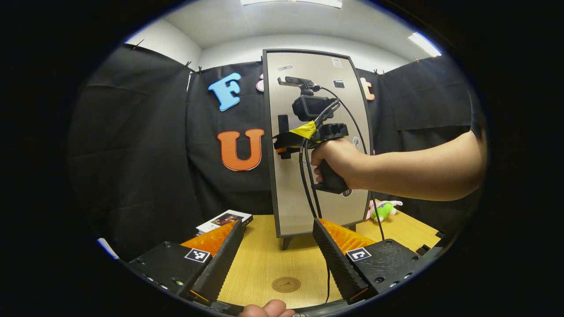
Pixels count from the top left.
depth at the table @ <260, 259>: 41.5 cm
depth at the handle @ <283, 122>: 39.1 cm
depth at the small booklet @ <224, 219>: 57.1 cm
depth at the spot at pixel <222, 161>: 84.5 cm
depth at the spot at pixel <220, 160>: 84.3 cm
